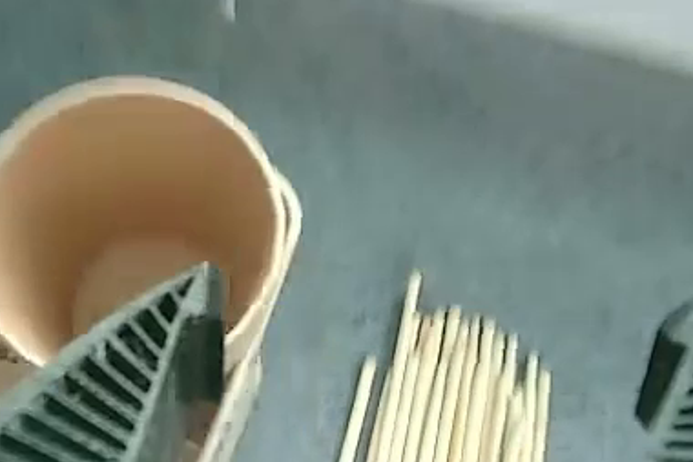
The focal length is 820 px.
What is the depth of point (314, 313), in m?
0.381
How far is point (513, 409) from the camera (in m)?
0.364
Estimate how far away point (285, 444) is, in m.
0.352
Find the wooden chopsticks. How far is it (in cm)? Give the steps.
Location: (455, 441)
Edge pixels: (349, 418), (545, 438)
Size in pixels = √((545 - 349)² + (438 - 418)²) = 197 px
True size ≈ 8.6 cm
Distance = focal length × true size / size in pixels = 820 × 8.6 / 197 = 35.8 cm
